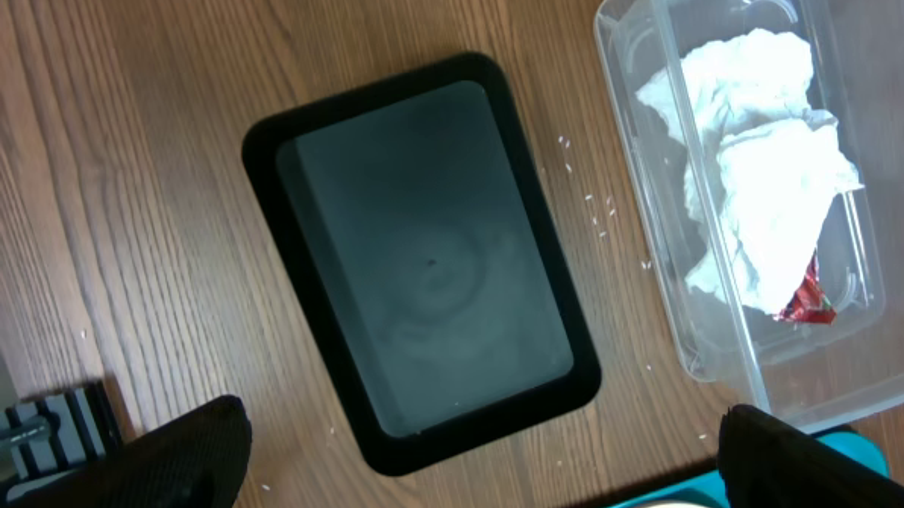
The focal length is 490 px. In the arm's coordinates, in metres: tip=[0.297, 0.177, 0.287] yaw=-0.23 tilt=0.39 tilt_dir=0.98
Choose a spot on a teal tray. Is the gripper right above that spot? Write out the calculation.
Teal tray: pixel (699, 490)
Going straight down, the gripper lands at: (432, 258)
Error right in the image ≈ 0.231 m
Error up in the image ≈ -0.206 m
Image right, in the arm's axes = (cos(yaw), sin(yaw)) = (cos(-0.23), sin(-0.23)) = (0.974, -0.228)
Image up, in the arm's axes = (-sin(yaw), cos(yaw)) = (0.228, 0.974)
Move = error right · image right + error up · image up = 0.231 · (0.974, -0.228) + (-0.206) · (0.228, 0.974) = (0.178, -0.253) m
Target = tip + move = (0.297, 0.177) + (0.178, -0.253) = (0.475, -0.076) m
Distance to move = √(0.178² + (-0.253)²) = 0.309 m
Lined up (within 0.02 m)? 0.309 ≥ 0.02, so no
